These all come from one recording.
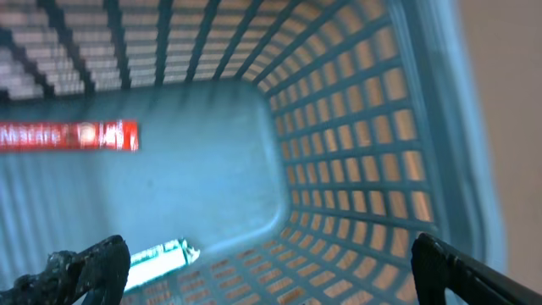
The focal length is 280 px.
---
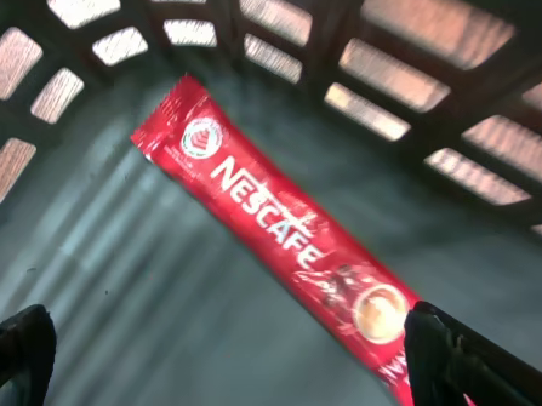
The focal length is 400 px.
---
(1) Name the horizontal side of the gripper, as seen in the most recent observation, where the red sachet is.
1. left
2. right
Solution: 2
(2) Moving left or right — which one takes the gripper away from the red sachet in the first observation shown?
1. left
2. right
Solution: 2
